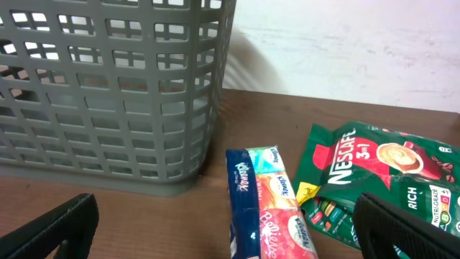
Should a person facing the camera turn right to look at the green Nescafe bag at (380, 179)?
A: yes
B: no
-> B
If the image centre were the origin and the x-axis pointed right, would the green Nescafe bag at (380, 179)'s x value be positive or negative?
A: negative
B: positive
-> B
